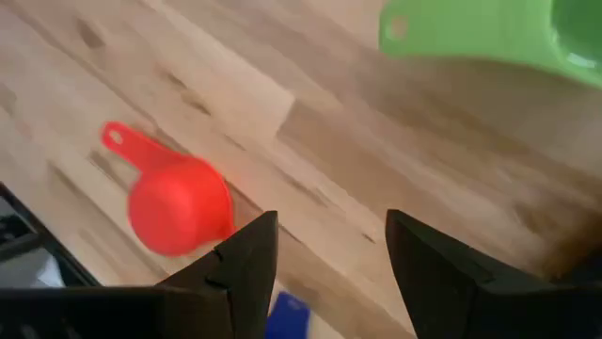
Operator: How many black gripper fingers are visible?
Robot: There are two black gripper fingers visible.
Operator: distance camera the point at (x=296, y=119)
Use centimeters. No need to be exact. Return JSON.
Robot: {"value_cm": 21}
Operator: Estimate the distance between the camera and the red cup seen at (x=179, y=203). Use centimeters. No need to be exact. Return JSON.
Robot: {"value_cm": 21}
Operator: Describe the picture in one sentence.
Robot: A black gripper is above a wooden surface holding a red measuring cup, a green cup with a handle at the top right, and a partly hidden blue object at the bottom.
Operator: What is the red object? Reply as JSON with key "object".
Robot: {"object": "measuring cup"}
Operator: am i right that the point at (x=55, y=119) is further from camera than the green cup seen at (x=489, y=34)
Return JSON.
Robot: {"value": true}
